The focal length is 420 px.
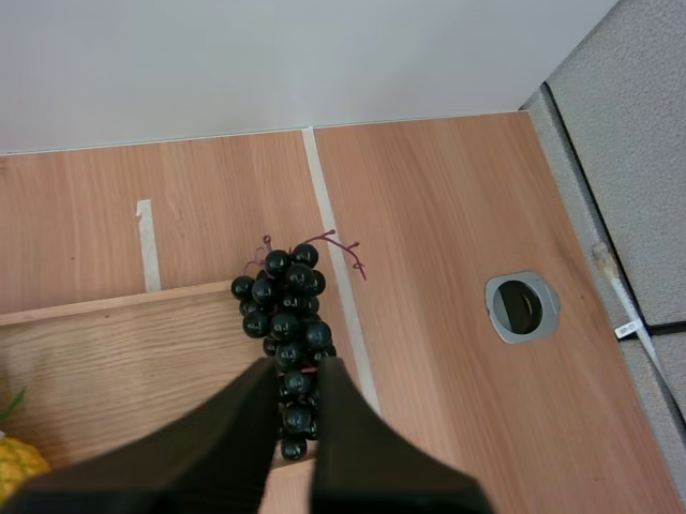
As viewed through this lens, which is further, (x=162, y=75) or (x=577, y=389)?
(x=577, y=389)

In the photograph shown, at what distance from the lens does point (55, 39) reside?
0.266 m

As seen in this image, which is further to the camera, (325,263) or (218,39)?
(325,263)

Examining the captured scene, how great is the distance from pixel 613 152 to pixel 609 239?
0.288 ft

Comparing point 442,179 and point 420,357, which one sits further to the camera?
point 442,179

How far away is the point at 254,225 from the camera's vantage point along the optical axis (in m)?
0.387

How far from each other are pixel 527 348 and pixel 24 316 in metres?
0.432

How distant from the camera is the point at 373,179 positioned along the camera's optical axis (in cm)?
42.5

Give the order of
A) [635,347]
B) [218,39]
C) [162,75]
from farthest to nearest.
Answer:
[635,347] > [162,75] > [218,39]

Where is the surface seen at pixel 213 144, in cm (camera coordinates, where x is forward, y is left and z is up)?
(40.3, 12.8, 11.4)

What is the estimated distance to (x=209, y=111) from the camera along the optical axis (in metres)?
0.371

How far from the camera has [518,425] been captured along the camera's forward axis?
1.248 feet

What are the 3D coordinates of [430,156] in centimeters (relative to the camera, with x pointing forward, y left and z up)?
(44.6, -9.1, 11.2)

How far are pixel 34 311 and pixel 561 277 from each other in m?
0.478

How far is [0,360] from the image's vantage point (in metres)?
0.311

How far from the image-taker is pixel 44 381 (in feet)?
1.025

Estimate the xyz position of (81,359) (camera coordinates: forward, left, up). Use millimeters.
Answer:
(321, 206, -77)

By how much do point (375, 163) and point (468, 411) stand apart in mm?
258

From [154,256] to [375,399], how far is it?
23.1cm

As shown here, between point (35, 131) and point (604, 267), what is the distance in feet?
1.669

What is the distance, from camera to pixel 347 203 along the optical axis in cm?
41.2

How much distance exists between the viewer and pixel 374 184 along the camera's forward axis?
1.391 feet

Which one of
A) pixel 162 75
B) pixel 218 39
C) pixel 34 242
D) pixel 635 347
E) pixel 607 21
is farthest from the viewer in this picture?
pixel 635 347
